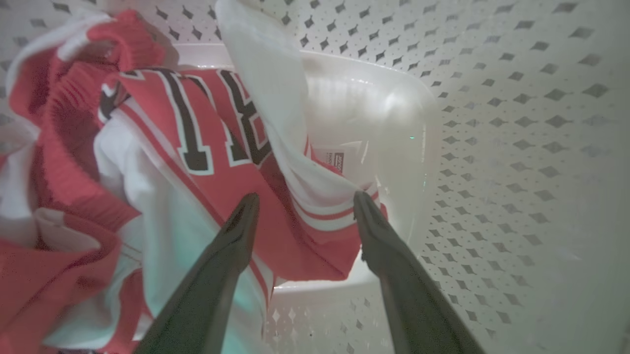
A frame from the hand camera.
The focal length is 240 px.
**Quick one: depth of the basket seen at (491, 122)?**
About 5.0 inches

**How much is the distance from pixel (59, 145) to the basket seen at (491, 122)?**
About 8.7 inches

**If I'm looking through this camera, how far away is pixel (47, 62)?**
About 4.4 inches

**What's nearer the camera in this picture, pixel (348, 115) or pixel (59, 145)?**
Pixel (59, 145)

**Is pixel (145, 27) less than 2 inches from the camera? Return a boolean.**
False

